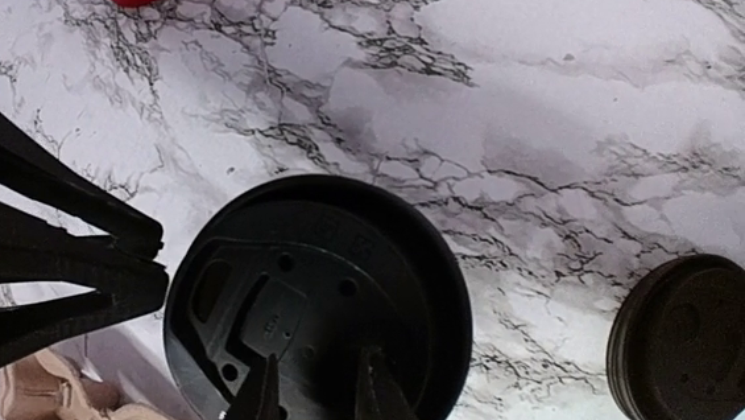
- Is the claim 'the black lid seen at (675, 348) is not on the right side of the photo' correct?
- No
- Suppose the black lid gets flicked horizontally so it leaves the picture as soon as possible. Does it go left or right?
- Right
